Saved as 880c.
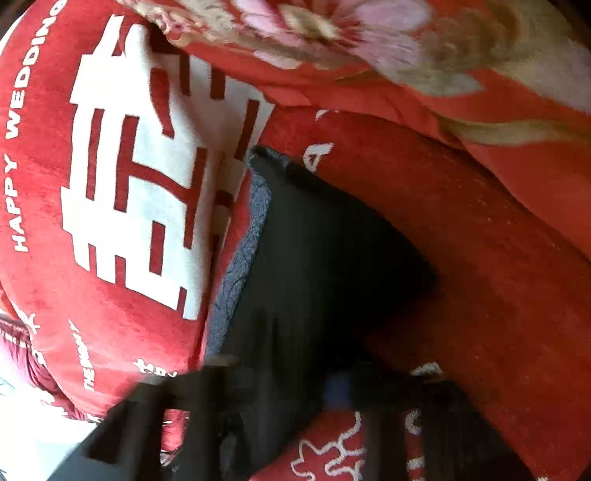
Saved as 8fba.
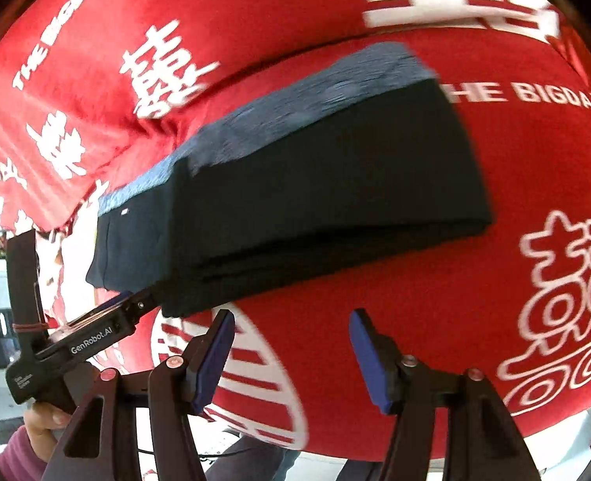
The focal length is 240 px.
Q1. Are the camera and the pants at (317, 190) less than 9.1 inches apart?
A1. yes

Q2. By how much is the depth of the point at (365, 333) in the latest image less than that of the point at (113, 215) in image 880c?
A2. 5.8 inches

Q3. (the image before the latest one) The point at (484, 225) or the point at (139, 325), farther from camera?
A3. the point at (139, 325)

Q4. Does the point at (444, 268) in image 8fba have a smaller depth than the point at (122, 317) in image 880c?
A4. yes

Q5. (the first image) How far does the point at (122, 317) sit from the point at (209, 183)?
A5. ~11.0 inches

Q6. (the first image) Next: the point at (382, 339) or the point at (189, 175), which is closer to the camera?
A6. the point at (382, 339)

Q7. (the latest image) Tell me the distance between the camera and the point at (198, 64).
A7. ~8.6 inches

